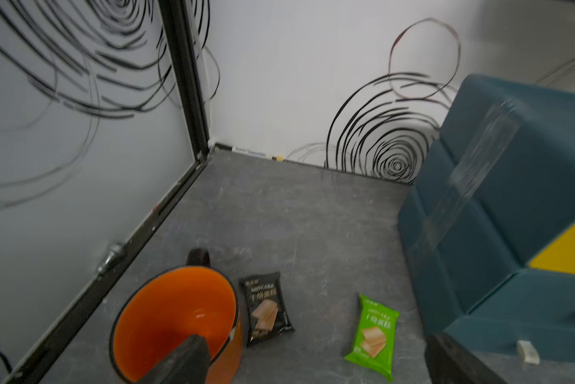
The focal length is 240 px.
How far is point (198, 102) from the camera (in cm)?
45.8
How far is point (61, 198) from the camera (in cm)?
26.7
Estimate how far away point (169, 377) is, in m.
0.072
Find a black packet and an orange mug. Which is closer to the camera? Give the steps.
Black packet: at (265, 307), depth ≈ 26.7 cm
Orange mug: at (175, 317), depth ≈ 22.9 cm
Comparison: 22.9 < 26.7
Closer to the camera: orange mug
